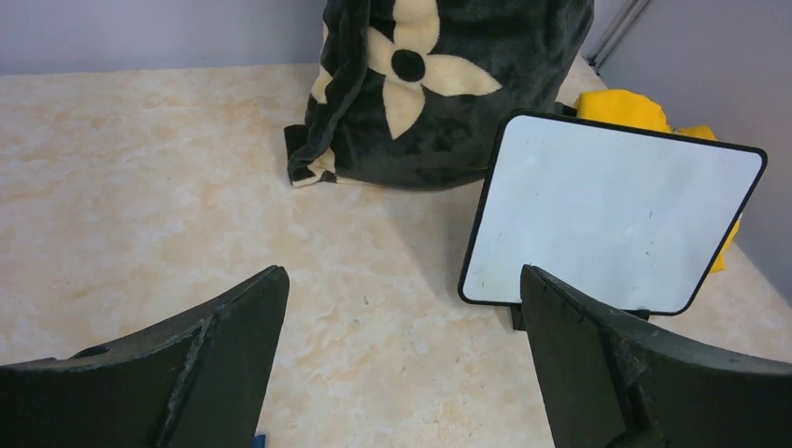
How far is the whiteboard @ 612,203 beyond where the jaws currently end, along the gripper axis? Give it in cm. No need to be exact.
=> 20 cm
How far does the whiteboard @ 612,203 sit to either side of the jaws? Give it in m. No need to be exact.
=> right by 0.21 m
